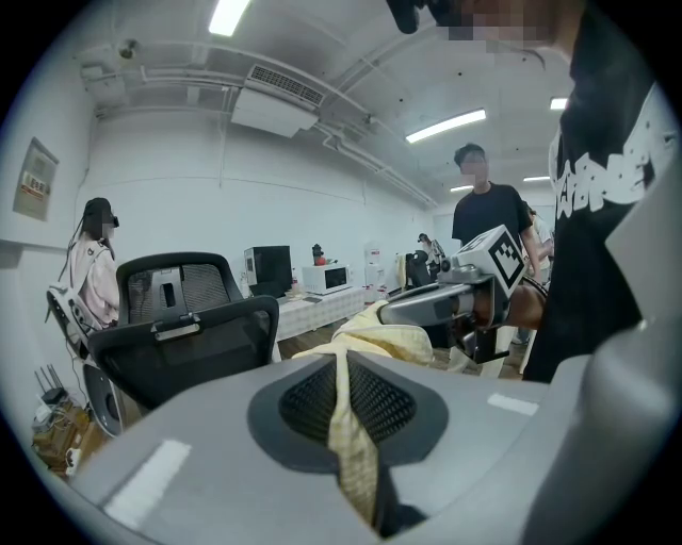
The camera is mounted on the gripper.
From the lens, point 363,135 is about 2.4 m away.
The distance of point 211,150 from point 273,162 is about 0.8 m.
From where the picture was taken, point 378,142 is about 2.9 m away.
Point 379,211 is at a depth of 3.6 m.
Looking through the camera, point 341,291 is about 1.5 m away.
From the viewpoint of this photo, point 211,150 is 1.4 m away.
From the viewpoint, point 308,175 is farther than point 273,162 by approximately 0.4 m.
